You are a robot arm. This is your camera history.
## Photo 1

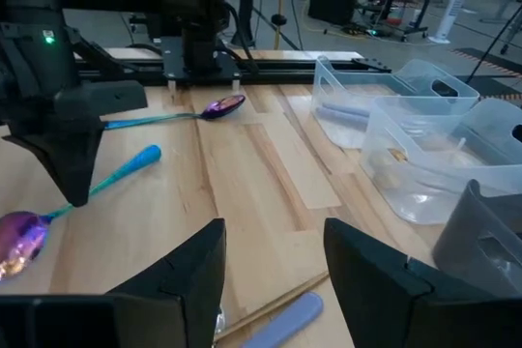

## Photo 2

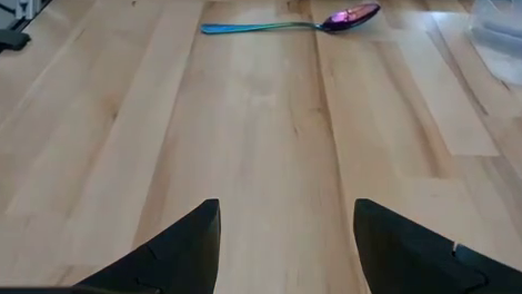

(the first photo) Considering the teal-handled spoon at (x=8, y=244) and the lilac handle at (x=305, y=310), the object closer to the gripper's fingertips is the lilac handle.
